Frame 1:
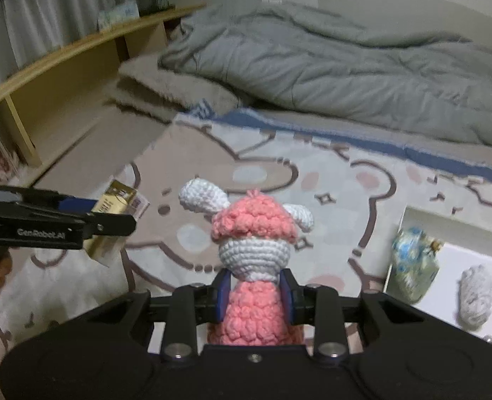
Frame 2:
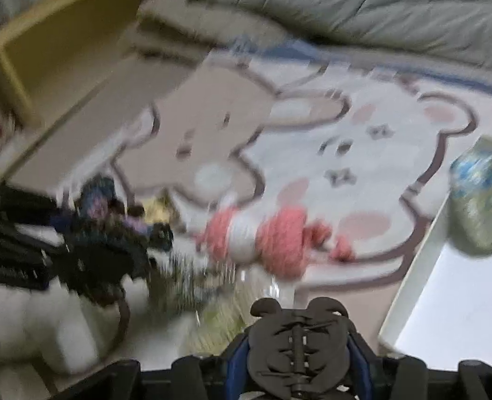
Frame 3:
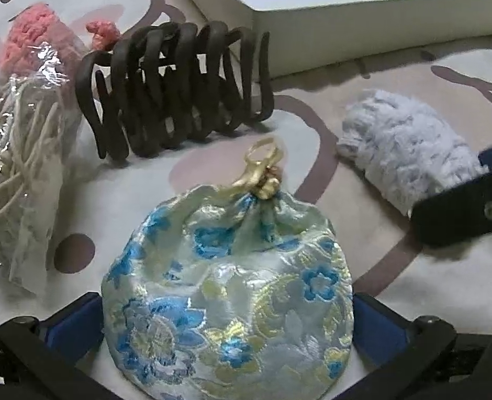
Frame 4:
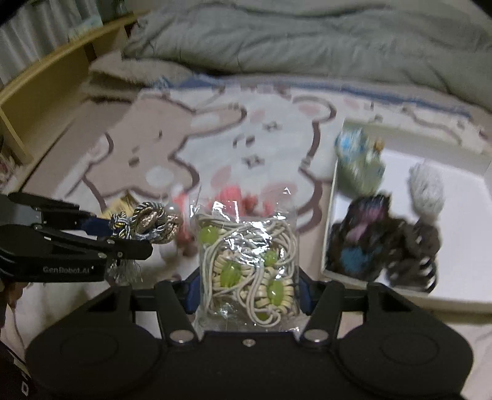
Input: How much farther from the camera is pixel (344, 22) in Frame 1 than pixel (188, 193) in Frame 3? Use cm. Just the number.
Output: 68.1
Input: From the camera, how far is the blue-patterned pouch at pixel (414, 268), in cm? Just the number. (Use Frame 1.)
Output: 24.8
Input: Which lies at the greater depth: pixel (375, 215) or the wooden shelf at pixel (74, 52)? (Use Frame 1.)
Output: wooden shelf at pixel (74, 52)
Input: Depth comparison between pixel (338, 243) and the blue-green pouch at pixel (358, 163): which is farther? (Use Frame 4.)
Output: blue-green pouch at pixel (358, 163)
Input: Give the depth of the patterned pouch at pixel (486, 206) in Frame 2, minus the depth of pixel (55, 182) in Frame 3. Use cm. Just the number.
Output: 10.1
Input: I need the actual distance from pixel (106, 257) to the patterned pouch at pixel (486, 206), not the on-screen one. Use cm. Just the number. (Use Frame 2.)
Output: 29.5
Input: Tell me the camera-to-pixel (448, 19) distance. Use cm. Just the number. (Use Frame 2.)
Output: 54.1
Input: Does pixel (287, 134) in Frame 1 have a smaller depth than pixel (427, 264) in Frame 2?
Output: No.
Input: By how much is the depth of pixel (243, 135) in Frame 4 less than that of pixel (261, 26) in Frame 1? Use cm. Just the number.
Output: 34.7
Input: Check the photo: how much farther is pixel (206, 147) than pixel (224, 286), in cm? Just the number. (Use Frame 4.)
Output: 27.7
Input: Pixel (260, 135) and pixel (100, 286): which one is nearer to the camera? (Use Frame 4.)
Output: pixel (100, 286)
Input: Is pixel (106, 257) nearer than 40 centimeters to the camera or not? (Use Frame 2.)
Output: Yes.
